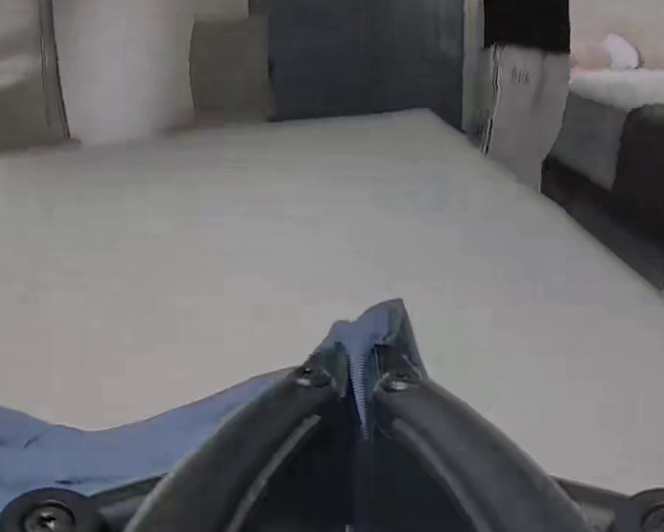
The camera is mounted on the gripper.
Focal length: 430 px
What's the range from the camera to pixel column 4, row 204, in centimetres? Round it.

Estimated at 83 cm.

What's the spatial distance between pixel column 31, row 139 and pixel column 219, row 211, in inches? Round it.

Looks like 84 in.

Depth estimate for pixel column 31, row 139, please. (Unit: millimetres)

Depth: 2092 mm.

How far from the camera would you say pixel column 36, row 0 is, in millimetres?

It's about 1936 mm away.

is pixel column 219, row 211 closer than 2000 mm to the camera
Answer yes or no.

Yes.

